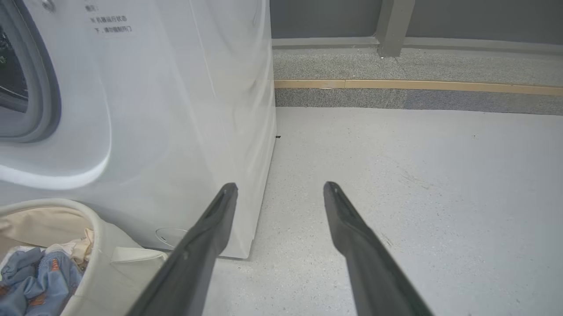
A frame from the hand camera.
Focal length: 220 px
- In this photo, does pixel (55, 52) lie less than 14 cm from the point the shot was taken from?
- no
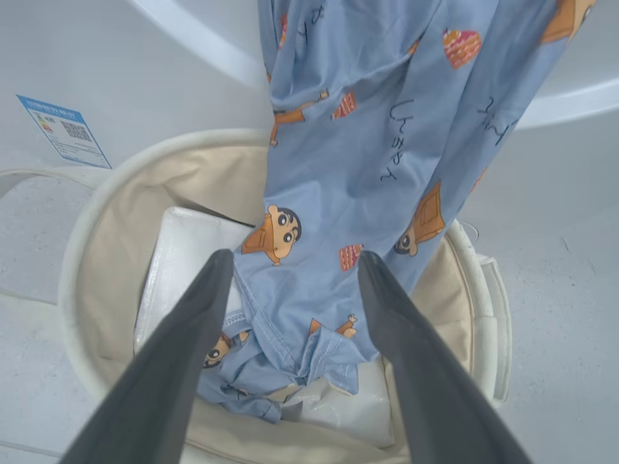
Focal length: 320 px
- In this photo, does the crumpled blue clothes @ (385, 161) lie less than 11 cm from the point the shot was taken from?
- no
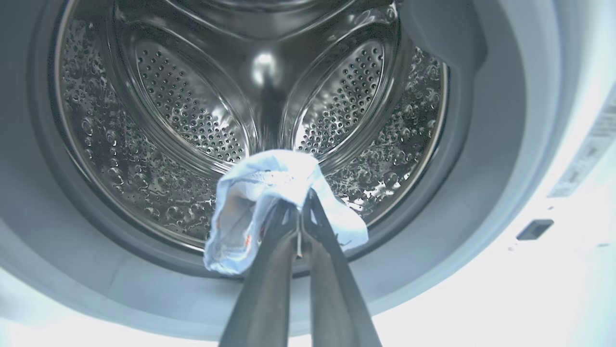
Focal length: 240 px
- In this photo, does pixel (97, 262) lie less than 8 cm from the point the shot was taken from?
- no
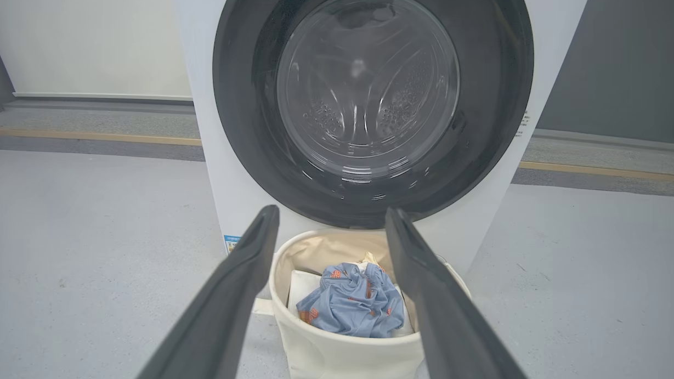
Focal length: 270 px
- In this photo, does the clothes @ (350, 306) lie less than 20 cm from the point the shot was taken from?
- no
